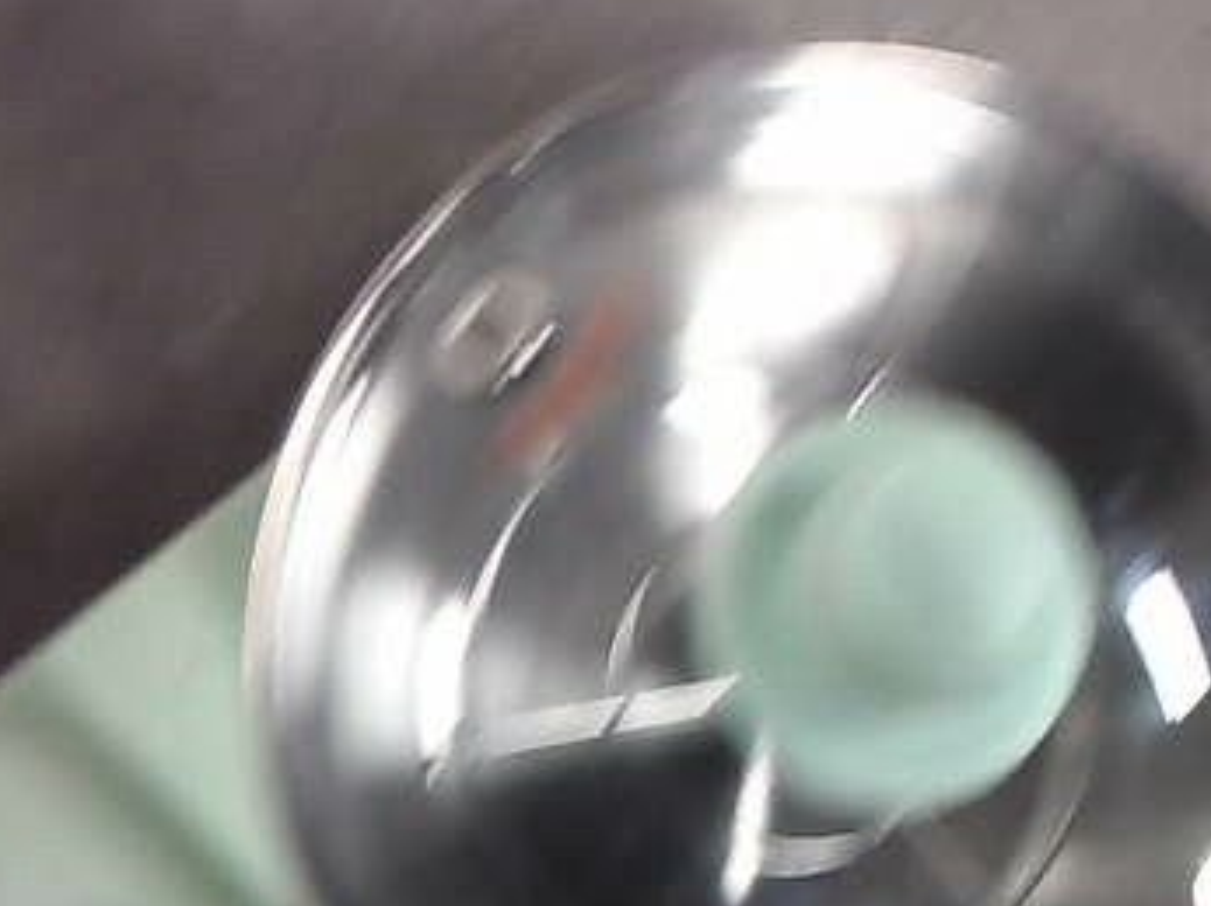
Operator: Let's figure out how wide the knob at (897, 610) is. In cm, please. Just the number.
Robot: 4.6
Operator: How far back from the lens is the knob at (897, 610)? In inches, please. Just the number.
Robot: 6.9
